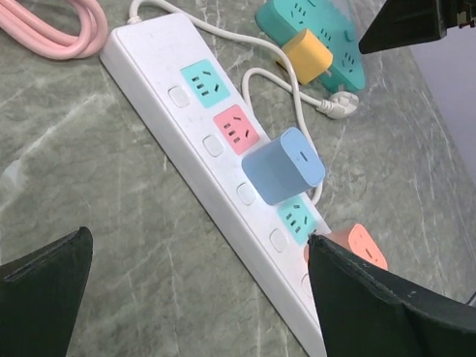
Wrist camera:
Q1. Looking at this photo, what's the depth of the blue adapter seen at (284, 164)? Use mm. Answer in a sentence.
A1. The distance between the lens and the blue adapter seen at (284, 164) is 253mm.

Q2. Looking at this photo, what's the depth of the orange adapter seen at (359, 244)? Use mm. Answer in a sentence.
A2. The distance between the lens and the orange adapter seen at (359, 244) is 263mm.

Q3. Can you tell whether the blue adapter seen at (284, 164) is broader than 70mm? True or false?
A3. False.

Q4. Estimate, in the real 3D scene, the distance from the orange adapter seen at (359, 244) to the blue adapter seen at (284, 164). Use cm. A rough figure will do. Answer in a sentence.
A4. Measured point to point, the orange adapter seen at (359, 244) and the blue adapter seen at (284, 164) are 8cm apart.

